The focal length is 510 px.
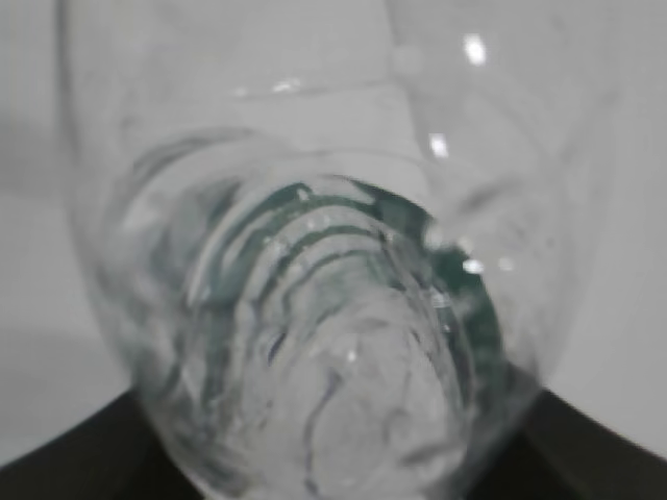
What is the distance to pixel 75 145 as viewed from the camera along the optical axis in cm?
26.3

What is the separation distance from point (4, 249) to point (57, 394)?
0.212 ft

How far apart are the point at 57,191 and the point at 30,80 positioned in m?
0.062

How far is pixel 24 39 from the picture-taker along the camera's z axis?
267mm

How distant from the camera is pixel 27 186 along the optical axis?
0.235 metres

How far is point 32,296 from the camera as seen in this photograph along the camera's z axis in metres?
0.217

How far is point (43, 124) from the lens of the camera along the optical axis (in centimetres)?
25.4

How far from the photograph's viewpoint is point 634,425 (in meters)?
0.343

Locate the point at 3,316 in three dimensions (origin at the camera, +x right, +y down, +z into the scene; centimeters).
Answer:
(-13.3, 3.4, 20.6)

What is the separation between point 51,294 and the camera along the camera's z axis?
0.223m

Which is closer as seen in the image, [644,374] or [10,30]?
[10,30]

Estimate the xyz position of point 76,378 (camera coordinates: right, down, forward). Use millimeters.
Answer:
(-109, 62, 217)

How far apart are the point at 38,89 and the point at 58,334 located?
5.03 inches

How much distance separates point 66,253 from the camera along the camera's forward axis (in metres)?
0.235

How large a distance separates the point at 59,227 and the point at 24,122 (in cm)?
5.6

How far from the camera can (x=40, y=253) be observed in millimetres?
227

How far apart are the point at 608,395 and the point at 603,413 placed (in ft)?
0.039

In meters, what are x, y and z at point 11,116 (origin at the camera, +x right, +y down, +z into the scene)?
(-0.153, -0.054, 0.244)

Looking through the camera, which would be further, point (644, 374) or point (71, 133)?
point (644, 374)

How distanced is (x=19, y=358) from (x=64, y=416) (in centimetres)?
2.9
